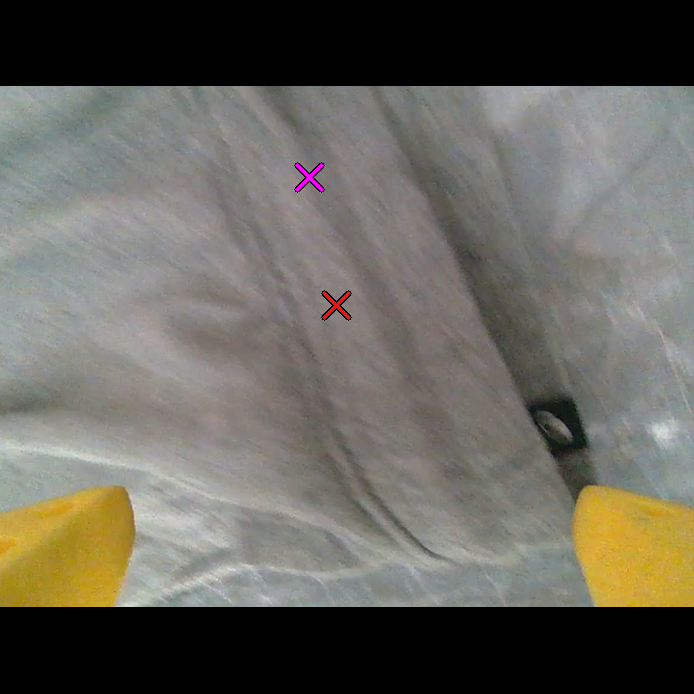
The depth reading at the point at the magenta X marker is 14.8 centimeters.
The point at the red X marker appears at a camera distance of 15.5 centimeters.
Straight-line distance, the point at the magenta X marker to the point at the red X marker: 4.2 centimeters.
